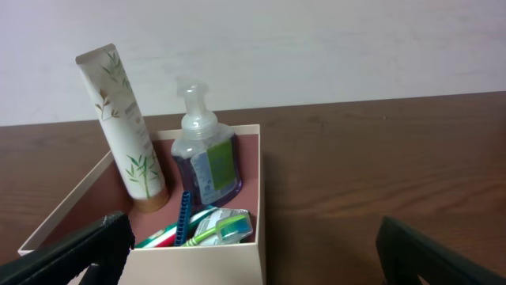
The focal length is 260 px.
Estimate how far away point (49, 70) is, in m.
0.595
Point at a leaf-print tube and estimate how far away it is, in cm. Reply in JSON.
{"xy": [100, 64], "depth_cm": 25.9}
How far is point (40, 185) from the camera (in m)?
0.425
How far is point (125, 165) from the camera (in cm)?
29.7
